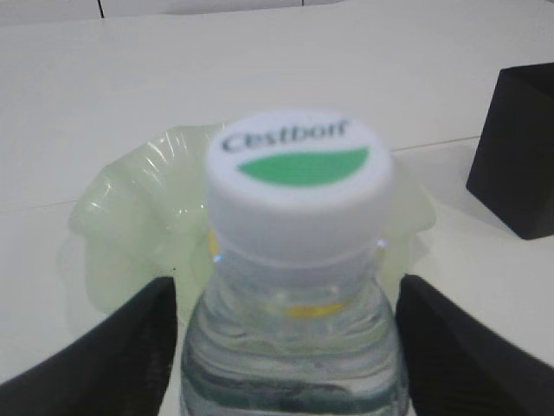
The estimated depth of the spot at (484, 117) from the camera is 47.3 centimeters.
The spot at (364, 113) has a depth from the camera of 48.7 centimeters.
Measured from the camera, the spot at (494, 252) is 30.4 centimeters away.
